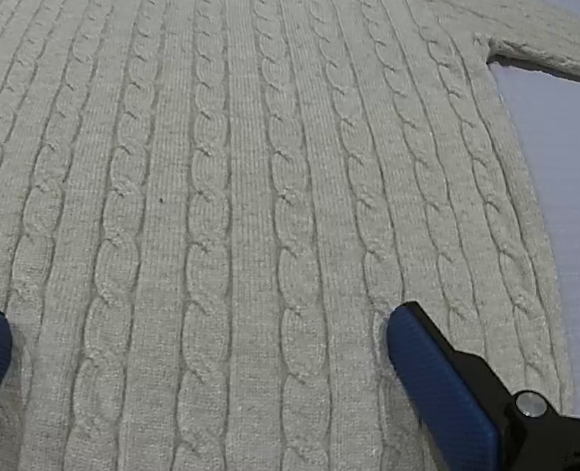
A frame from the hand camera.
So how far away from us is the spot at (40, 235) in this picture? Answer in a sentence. That's 11.1 centimetres.
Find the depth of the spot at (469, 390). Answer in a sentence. The depth is 8.2 centimetres.
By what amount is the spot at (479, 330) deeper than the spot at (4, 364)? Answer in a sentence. The gap is 3.2 centimetres.
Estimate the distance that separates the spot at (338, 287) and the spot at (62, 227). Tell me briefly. Looks like 7.7 centimetres.
